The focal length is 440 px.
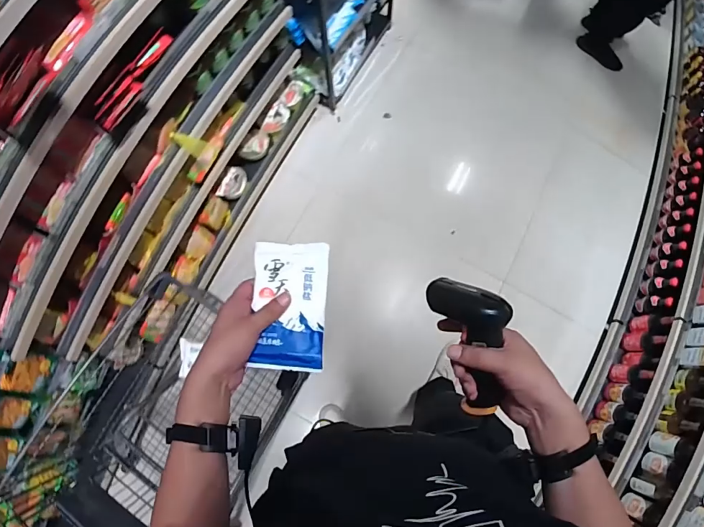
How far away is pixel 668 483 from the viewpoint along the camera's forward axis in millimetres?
838

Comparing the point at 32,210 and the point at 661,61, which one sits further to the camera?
the point at 661,61

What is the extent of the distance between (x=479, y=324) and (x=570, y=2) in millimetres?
2422

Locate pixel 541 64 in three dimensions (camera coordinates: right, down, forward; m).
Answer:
(0.937, -0.967, 1.863)

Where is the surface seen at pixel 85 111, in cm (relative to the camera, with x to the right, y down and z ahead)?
(-51.9, -29.6, 71.2)

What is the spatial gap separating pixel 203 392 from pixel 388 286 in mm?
1281

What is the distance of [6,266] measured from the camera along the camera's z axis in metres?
0.692

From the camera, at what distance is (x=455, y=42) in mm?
1879

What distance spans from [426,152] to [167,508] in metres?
1.726

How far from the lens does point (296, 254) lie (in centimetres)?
59.3

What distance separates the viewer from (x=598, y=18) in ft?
5.939

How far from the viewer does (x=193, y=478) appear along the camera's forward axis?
0.447 meters

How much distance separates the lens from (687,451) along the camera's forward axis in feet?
2.758

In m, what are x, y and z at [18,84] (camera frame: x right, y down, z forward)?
(-0.535, -0.286, 0.516)

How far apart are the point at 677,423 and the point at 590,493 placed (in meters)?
0.900

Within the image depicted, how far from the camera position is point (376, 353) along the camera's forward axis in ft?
5.476

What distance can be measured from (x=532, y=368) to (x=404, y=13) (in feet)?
6.447

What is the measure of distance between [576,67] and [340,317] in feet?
5.534

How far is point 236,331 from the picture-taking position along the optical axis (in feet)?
1.695
